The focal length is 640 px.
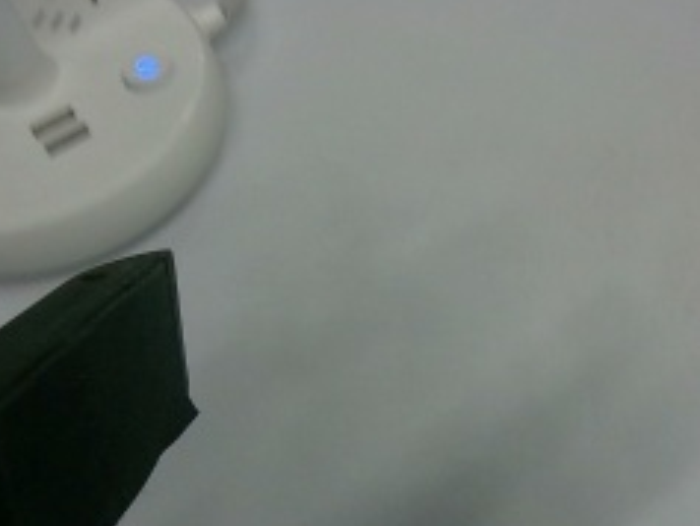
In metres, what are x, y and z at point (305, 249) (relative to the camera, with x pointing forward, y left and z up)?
(0.214, 0.014, 0.004)

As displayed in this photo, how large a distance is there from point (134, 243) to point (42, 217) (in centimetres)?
3.1

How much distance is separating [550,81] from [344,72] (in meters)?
0.082

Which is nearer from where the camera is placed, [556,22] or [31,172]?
[31,172]

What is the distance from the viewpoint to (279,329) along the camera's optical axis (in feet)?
0.658

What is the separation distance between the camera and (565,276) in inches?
8.02

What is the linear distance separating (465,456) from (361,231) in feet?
0.263

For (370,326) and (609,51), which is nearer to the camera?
(370,326)

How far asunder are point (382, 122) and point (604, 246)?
0.303ft

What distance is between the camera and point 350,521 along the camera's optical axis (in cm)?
17.2

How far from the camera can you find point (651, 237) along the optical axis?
0.209 meters

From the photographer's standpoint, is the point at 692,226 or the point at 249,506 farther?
the point at 692,226

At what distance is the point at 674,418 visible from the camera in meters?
0.179

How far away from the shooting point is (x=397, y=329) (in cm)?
19.8

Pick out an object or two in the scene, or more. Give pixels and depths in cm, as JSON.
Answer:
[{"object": "blue lit button", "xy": [149, 69], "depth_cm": 21.8}]

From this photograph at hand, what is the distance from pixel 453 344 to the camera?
0.194 m

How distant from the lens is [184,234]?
21.9cm

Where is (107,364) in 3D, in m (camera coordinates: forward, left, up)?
(0.076, 0.027, -0.011)
